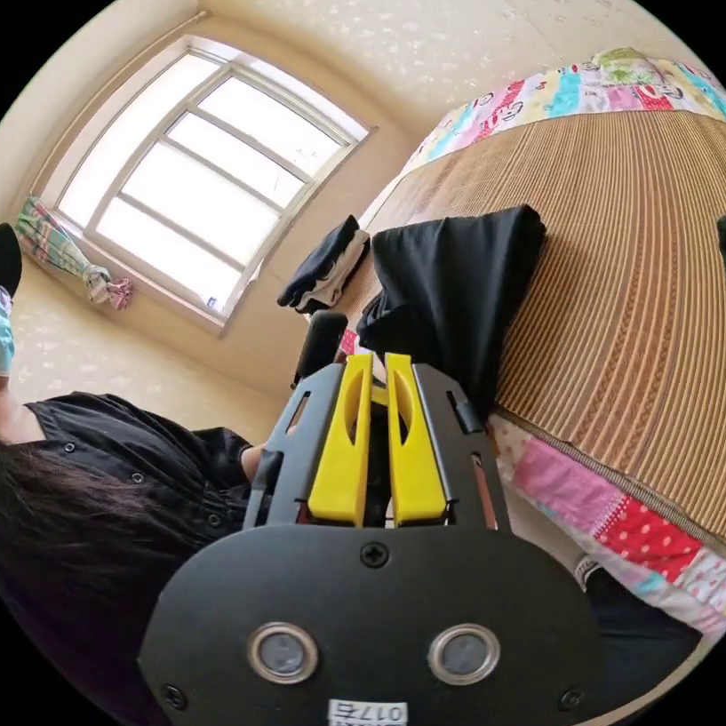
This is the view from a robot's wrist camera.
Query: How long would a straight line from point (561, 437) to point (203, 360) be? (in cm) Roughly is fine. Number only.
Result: 199
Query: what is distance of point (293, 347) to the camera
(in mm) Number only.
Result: 1823
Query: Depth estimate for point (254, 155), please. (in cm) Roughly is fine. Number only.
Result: 142
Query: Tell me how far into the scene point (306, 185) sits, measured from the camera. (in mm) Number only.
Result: 1594
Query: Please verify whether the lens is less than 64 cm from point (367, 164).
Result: no
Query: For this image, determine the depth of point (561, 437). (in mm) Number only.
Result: 189
